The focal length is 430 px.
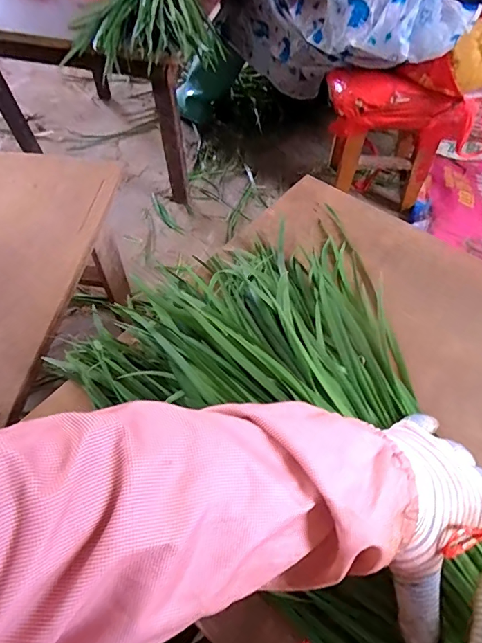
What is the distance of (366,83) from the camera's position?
3.064 feet

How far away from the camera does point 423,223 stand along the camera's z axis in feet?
3.67

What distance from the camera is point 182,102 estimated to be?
4.613 ft

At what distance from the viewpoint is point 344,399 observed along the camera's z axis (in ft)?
1.18

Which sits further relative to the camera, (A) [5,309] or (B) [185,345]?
(A) [5,309]

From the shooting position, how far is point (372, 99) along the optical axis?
3.028 ft

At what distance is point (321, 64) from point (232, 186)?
0.38m

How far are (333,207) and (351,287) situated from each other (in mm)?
146

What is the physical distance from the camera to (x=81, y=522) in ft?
0.56

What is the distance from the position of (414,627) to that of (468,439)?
7.07 inches

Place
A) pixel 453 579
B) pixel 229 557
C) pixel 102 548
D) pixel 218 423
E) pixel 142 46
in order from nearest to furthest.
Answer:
pixel 102 548 < pixel 229 557 < pixel 218 423 < pixel 453 579 < pixel 142 46

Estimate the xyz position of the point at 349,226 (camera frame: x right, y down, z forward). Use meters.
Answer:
(0.138, -0.120, 0.547)

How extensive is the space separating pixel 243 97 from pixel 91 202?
0.99 meters

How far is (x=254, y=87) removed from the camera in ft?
4.75

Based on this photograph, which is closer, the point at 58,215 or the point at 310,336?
the point at 310,336

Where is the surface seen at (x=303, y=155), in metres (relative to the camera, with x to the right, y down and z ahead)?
(0.194, -0.508, 1.323)

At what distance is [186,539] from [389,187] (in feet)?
4.16

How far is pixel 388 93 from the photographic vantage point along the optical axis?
916 mm

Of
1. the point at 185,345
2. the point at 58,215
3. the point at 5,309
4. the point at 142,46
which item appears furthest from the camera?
the point at 142,46

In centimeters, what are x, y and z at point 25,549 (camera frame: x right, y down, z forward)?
(-8.0, 8.5, 16.0)

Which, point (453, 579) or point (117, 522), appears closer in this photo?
point (117, 522)

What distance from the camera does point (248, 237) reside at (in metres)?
0.53

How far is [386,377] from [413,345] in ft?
0.22
